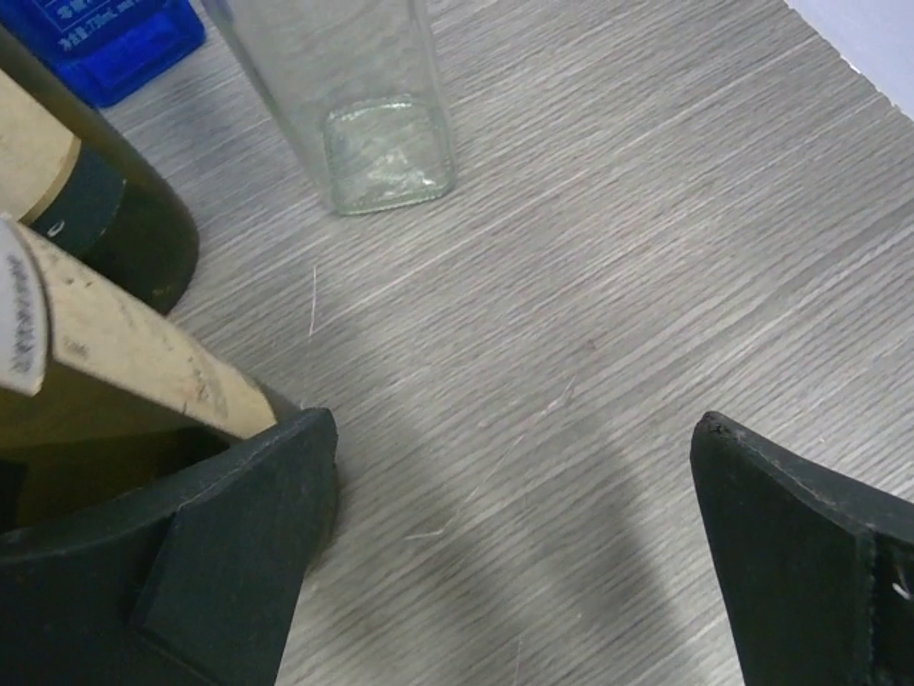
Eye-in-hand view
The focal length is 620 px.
The side-to-side move that centers the gripper on the bottle at (16, 136) is 0.124 m to the left.
Along the tool axis, the bottle at (16, 136) sits beyond the tool tip by 0.059 m.
